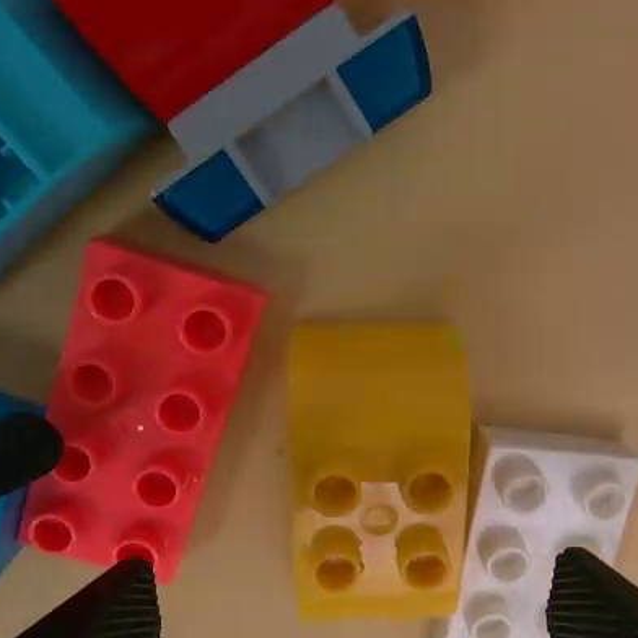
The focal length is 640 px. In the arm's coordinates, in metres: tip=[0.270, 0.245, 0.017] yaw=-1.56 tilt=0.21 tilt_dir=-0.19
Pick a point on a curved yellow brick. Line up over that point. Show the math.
Curved yellow brick: pixel (380, 466)
Spot straight below the gripper: (350, 517)
Offset right in the image ≈ 0.005 m
Offset up in the image ≈ 0.011 m
Image right, in the arm's axes = (cos(yaw), sin(yaw)) = (cos(-1.56), sin(-1.56)) = (0.011, -1.000)
Image up, in the arm's axes = (-sin(yaw), cos(yaw)) = (1.000, 0.011)
Move = offset right * image right + offset up * image up = 0.005 * (0.011, -1.000) + 0.011 * (1.000, 0.011) = (0.011, -0.005) m
New position = tip + move = (0.270, 0.245) + (0.011, -0.005) = (0.281, 0.240) m
Distance to move = sqrt(0.011^2 + (-0.005)^2) = 0.012 m
Already lined up (within 0.02 m)? 0.012 < 0.02, so yes
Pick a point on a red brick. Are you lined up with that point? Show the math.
Red brick: pixel (144, 399)
Spot straight below the gripper: (350, 517)
Offset right in the image ≈ -0.038 m
Offset up in the image ≈ 0.021 m
Image right, in the arm's axes = (cos(yaw), sin(yaw)) = (cos(-1.56), sin(-1.56)) = (0.011, -1.000)
Image up, in the arm's axes = (-sin(yaw), cos(yaw)) = (1.000, 0.011)
Move = offset right * image right + offset up * image up = -0.038 * (0.011, -1.000) + 0.021 * (1.000, 0.011) = (0.021, 0.038) m
New position = tip + move = (0.270, 0.245) + (0.021, 0.038) = (0.291, 0.283) m
Distance to move = sqrt(0.021^2 + 0.038^2) = 0.043 m
Lined up (within 0.02 m)? 0.043 >= 0.02, so no
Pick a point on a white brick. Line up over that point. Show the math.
White brick: pixel (526, 563)
Spot straight below the gripper: (350, 517)
Offset right in the image ≈ 0.036 m
Offset up in the image ≈ -0.015 m
Image right, in the arm's axes = (cos(yaw), sin(yaw)) = (cos(-1.56), sin(-1.56)) = (0.011, -1.000)
Image up, in the arm's axes = (-sin(yaw), cos(yaw)) = (1.000, 0.011)
Move = offset right * image right + offset up * image up = 0.036 * (0.011, -1.000) + (-0.015) * (1.000, 0.011) = (-0.015, -0.036) m
New position = tip + move = (0.270, 0.245) + (-0.015, -0.036) = (0.255, 0.209) m
Distance to move = sqrt((-0.015)^2 + (-0.036)^2) = 0.039 m
Already lined up (within 0.02 m)? 0.039 >= 0.02, so no
